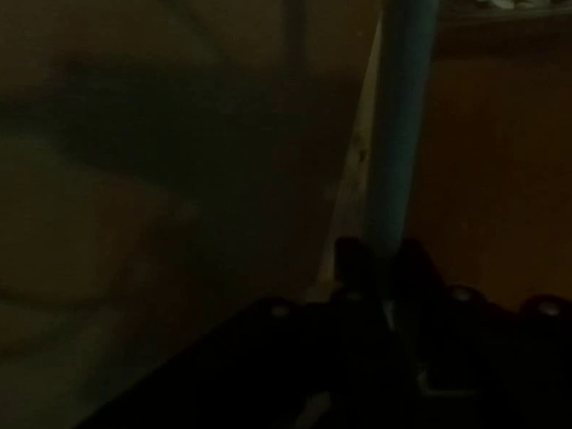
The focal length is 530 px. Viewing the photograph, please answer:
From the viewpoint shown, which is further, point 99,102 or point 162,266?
point 162,266

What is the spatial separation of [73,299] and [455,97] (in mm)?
234

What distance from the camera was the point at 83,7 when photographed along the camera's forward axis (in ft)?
0.650

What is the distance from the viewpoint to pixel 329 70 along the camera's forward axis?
28.6 centimetres

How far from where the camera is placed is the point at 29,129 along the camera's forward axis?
203 millimetres

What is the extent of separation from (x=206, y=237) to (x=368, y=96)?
0.420 ft

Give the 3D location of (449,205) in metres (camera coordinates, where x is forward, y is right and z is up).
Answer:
(0.319, 0.099, 0.006)

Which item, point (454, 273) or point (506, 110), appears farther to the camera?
point (454, 273)

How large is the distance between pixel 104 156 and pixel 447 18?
7.45 inches

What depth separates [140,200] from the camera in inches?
9.56

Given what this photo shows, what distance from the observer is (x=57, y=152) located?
21.2 centimetres

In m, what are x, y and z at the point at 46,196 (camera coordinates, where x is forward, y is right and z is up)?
(0.216, -0.098, 0.008)

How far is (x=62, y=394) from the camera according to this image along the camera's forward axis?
252mm

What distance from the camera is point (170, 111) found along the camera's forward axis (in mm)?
236

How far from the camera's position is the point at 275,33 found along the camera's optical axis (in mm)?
255

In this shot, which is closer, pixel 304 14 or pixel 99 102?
pixel 99 102
